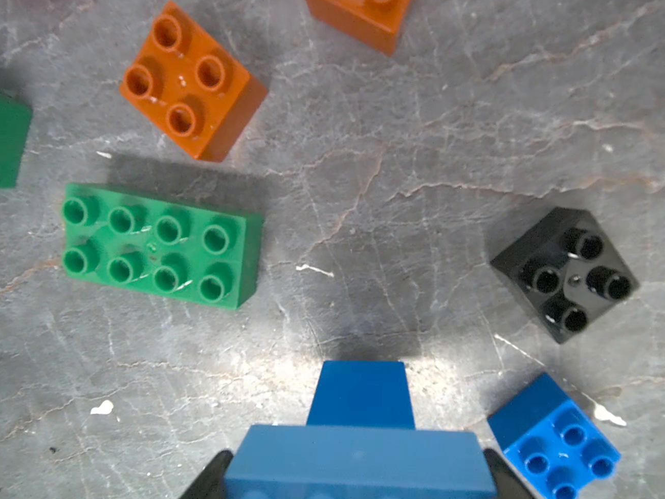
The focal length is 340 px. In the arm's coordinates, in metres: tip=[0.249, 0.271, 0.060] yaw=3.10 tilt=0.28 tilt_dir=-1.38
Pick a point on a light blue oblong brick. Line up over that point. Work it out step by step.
Light blue oblong brick: at (359, 458)
Where the gripper would land: (358, 466)
Offset right in the image ≈ 0.001 m
Offset up in the image ≈ 0.010 m
Image right, in the arm's axes = (cos(yaw), sin(yaw)) = (cos(3.10), sin(3.10)) = (-0.999, 0.042)
Image up, in the arm's axes = (-sin(yaw), cos(yaw)) = (-0.042, -0.999)
Move = offset right × image right + offset up × image up = 0.001 × (-0.999, 0.042) + 0.010 × (-0.042, -0.999) = (-0.001, -0.010) m
Goal = tip + move = (0.249, 0.271) + (-0.001, -0.010) = (0.248, 0.261) m
Length of the move = √((-0.001)² + (-0.010)²) = 0.010 m
Lined up before moving (within 0.02 m)? 0.010 < 0.02, so yes
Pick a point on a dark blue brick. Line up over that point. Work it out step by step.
Dark blue brick: at (361, 395)
Where the gripper would land: (358, 466)
Offset right in the image ≈ 0.000 m
Offset up in the image ≈ 0.008 m
Image right, in the arm's axes = (cos(yaw), sin(yaw)) = (cos(3.10), sin(3.10)) = (-0.999, 0.042)
Image up, in the arm's axes = (-sin(yaw), cos(yaw)) = (-0.042, -0.999)
Move = offset right × image right + offset up × image up = 0.000 × (-0.999, 0.042) + 0.008 × (-0.042, -0.999) = (0.000, -0.008) m
Goal = tip + move = (0.249, 0.271) + (0.000, -0.008) = (0.249, 0.263) m
Length of the move = √(0.000² + (-0.008)²) = 0.008 m
Lined up before moving (within 0.02 m)? 0.008 < 0.02, so yes
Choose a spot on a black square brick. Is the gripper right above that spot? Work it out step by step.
Black square brick: at (567, 276)
Where the gripper would land: (358, 466)
Offset right in the image ≈ 0.067 m
Offset up in the image ≈ 0.045 m
Image right, in the arm's axes = (cos(yaw), sin(yaw)) = (cos(3.10), sin(3.10)) = (-0.999, 0.042)
Image up, in the arm's axes = (-sin(yaw), cos(yaw)) = (-0.042, -0.999)
Move = offset right × image right + offset up × image up = 0.067 × (-0.999, 0.042) + 0.045 × (-0.042, -0.999) = (-0.069, -0.042) m
Goal = tip + move = (0.249, 0.271) + (-0.069, -0.042) = (0.180, 0.229) m
Length of the move = √((-0.069)² + (-0.042)²) = 0.081 m
Lined up (within 0.02 m)? 0.081 ≥ 0.02, so no
